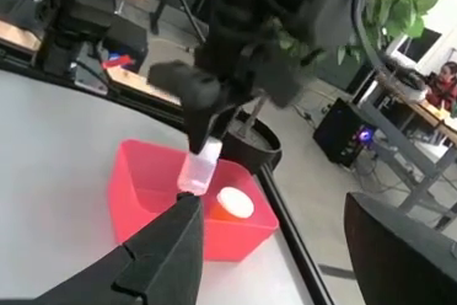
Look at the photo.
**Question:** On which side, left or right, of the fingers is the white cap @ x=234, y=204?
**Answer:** left

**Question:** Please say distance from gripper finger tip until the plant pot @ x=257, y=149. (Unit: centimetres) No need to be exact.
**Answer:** 44 centimetres

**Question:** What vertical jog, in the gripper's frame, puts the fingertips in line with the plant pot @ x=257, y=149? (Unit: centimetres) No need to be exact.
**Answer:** down: 14 centimetres

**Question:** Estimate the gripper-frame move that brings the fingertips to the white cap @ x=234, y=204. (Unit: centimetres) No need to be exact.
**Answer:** left: 3 centimetres; down: 17 centimetres; forward: 31 centimetres

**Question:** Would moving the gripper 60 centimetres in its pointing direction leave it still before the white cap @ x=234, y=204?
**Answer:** no

